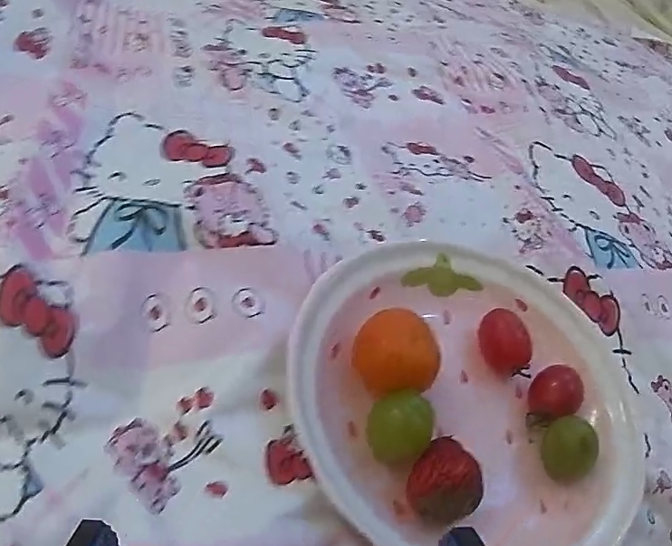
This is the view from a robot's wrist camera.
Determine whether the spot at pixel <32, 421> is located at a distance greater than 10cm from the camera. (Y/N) Y
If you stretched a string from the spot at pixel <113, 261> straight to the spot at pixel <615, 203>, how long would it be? 38.4cm
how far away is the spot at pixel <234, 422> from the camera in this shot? 23.2cm
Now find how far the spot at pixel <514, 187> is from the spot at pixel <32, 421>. 34.2cm
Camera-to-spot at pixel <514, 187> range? 39.1cm
